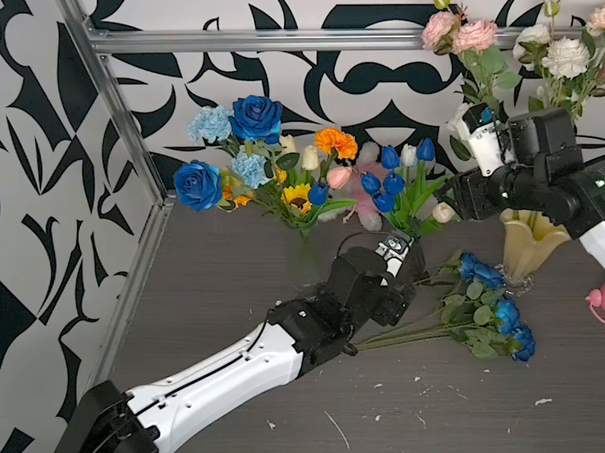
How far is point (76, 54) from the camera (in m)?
0.941
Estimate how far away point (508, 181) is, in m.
0.618
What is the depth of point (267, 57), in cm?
99.5
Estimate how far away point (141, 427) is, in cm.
42.7
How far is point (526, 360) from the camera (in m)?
0.925
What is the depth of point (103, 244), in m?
1.000
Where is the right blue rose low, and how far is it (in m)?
(524, 348), 0.911 m
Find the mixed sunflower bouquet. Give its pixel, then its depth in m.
(241, 152), 0.668 m
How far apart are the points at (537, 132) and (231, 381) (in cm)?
43.0
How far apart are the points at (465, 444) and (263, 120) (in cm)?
63.9
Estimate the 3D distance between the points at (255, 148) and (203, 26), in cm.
43.5
